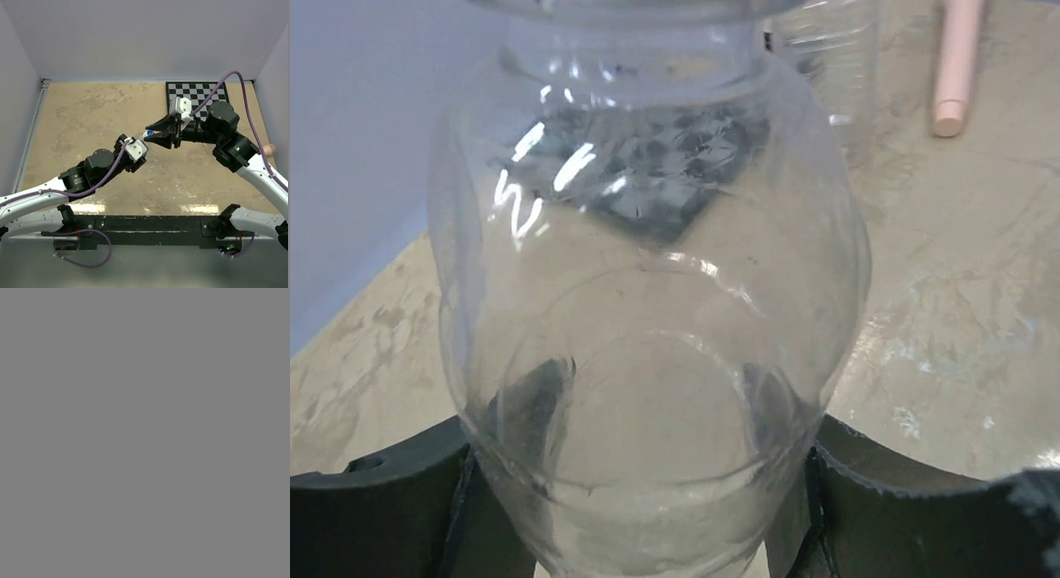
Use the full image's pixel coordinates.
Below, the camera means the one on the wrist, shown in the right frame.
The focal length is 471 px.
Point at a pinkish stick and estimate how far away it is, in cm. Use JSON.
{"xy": [955, 66], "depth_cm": 45.4}
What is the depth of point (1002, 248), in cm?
38.2
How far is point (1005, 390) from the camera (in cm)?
33.1
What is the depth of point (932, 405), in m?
0.340
